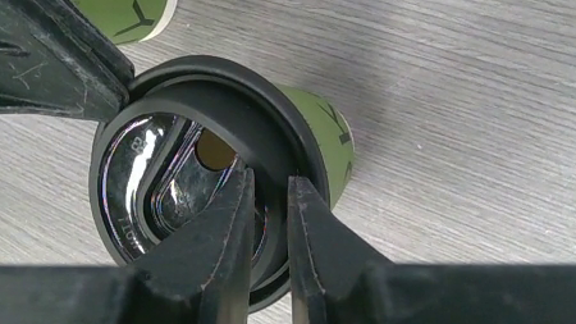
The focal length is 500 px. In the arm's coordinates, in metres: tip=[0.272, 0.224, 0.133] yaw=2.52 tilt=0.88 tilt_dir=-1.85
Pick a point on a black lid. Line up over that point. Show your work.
Black lid: at (159, 176)
Spot straight below the gripper: (269, 190)
Offset right in the picture ~ -0.037 m
Offset up in the picture ~ 0.002 m
Picture right, in the arm's axes = (cos(yaw), sin(yaw)) = (cos(2.52), sin(2.52)) = (-0.813, 0.582)
Picture up, in the arm's axes = (-sin(yaw), cos(yaw)) = (-0.582, -0.813)
Move = offset right * picture right + offset up * picture up = -0.037 * (-0.813, 0.582) + 0.002 * (-0.582, -0.813) = (0.029, -0.023) m
Goal = tip + move = (0.272, 0.224) + (0.029, -0.023) = (0.301, 0.201) m
Length of the move = sqrt(0.029**2 + (-0.023)**2) = 0.037 m
Lined up before moving (within 0.02 m)? 0.037 >= 0.02, so no
